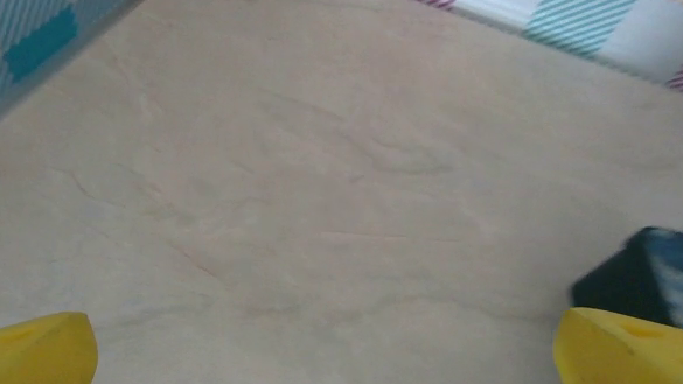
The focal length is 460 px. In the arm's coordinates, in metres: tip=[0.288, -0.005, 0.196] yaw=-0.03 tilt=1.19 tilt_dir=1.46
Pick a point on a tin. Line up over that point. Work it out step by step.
Tin: pixel (643, 277)
Spot straight below the gripper: below the image
Offset right in the image ≈ 0.206 m
Offset up in the image ≈ 0.085 m
Image right, in the arm's axes = (cos(yaw), sin(yaw)) = (cos(-0.03), sin(-0.03)) = (1.000, -0.030)
Image up, in the arm's axes = (-sin(yaw), cos(yaw)) = (0.030, 1.000)
Move = offset right × image right + offset up × image up = 0.206 × (1.000, -0.030) + 0.085 × (0.030, 1.000) = (0.209, 0.079) m
Goal = tip + move = (0.288, -0.005) + (0.209, 0.079) = (0.497, 0.074) m
Distance to move = √(0.209² + 0.079²) = 0.223 m
Lined up before the move (within 0.02 m)? 0.223 ≥ 0.02, so no
